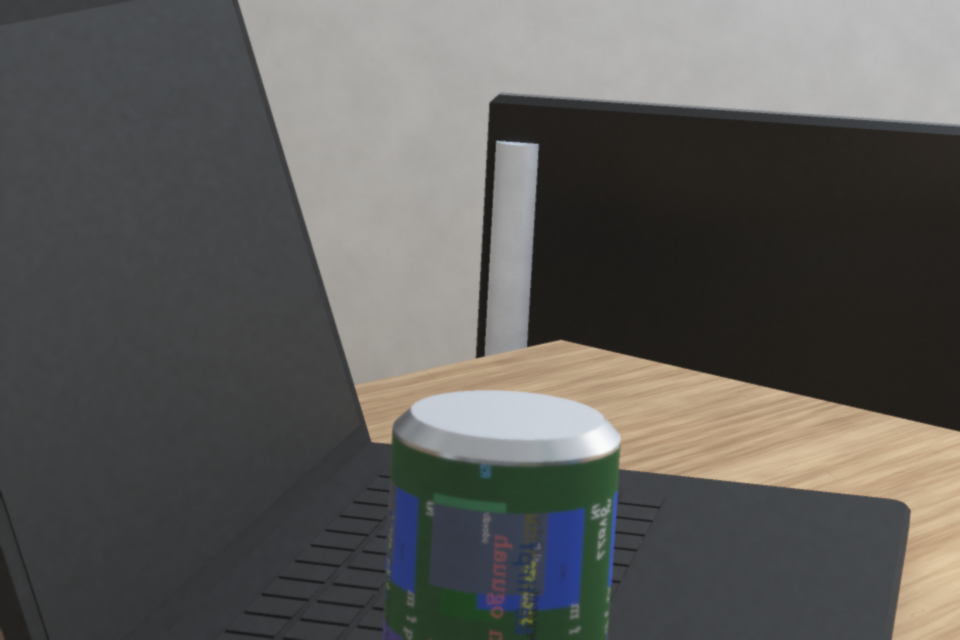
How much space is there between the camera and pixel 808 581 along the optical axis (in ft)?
2.751

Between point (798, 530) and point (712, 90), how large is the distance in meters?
1.730

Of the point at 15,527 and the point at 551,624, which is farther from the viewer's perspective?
the point at 15,527

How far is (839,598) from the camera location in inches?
32.36

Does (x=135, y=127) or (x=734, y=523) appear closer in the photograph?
(x=135, y=127)

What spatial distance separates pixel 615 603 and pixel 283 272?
0.703ft

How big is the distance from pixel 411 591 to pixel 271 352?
366 mm

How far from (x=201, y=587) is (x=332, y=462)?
0.159 meters

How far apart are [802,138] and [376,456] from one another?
25.41 inches

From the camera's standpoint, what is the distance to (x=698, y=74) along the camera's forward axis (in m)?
2.590

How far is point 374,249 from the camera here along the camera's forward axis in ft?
8.797

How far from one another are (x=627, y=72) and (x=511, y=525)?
209.7cm

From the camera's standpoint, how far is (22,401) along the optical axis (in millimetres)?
697

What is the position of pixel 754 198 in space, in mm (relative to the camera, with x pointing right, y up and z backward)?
(178, 79, -1550)

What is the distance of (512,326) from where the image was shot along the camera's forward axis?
1.578 m

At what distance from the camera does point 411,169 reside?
104.59 inches

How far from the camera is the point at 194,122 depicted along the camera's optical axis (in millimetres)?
885

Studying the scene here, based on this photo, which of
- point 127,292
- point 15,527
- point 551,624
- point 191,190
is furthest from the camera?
point 191,190

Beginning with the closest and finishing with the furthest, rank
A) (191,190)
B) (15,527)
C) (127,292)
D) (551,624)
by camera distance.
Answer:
(551,624), (15,527), (127,292), (191,190)

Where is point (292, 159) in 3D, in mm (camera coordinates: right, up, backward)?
(-209, 179, -2674)

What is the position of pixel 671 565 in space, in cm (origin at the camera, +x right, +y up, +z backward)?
(6.8, -8.7, -84.8)

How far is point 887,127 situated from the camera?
1530 mm
